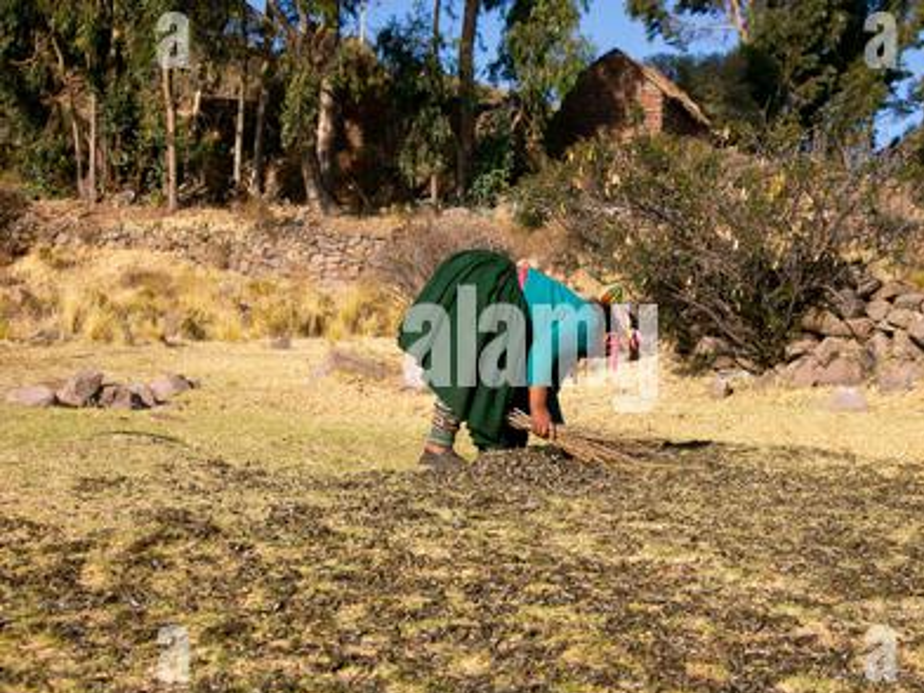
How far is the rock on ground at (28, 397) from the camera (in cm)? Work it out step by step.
Edges: (8, 394), (55, 396)
True span ≈ 34.2 cm
Span in pixels = √((55 - 8)² + (396 - 394)²) = 47 px
Focal length ≈ 1160 px
Distance from the camera = focal length · true span / span in pixels = 1160 · 34.2 / 47 = 844.1 cm
